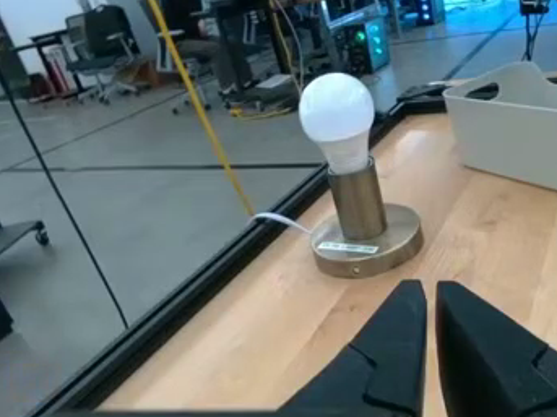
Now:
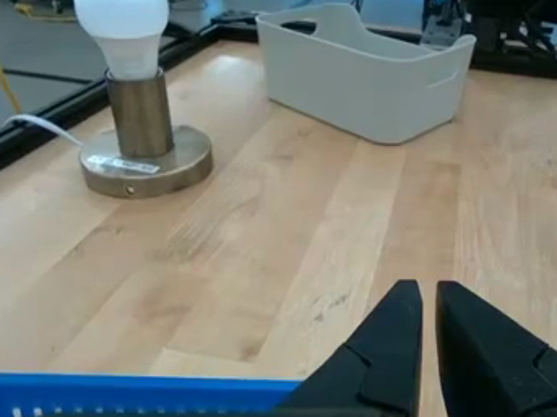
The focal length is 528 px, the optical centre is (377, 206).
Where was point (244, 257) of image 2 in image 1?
hidden
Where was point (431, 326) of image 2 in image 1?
out of view
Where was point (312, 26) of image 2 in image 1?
[493, 88]
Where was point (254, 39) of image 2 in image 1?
[440, 111]
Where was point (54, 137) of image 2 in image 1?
[286, 227]
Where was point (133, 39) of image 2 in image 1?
[349, 138]
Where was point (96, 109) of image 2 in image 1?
[316, 197]
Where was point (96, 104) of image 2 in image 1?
[315, 193]
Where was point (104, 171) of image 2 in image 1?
[332, 255]
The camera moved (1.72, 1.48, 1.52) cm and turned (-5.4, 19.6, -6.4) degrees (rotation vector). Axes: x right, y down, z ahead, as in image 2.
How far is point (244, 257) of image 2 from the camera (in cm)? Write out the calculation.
Match in image 1: hidden, so can't triangulate
Depth by eye ~ 34.2 cm
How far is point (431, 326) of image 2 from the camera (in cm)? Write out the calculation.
Match in image 1: out of view, so can't triangulate
Depth by eye ~ 29.9 cm
